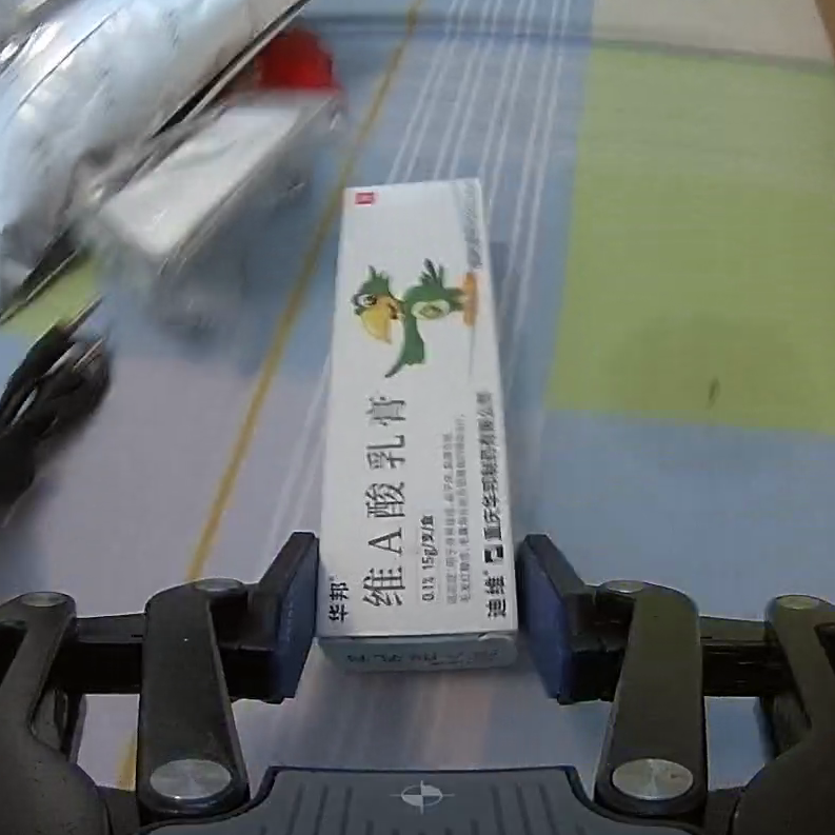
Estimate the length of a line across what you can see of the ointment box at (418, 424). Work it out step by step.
True size ≈ 3.5 cm
Endpoints: (324, 426), (504, 423)
Size in the image = √((504 − 324)² + (426 − 423)²) = 180 px
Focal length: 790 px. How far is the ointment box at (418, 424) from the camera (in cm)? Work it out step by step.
Depth = focal length × true size / size in the image = 790 × 3.5 / 180 = 15.4 cm
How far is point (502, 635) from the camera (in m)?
0.124
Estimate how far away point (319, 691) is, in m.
0.163
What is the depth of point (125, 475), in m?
0.200
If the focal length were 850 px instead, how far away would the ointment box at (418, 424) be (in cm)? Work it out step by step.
Depth = focal length × true size / size in the image = 850 × 3.5 / 180 = 16.5 cm
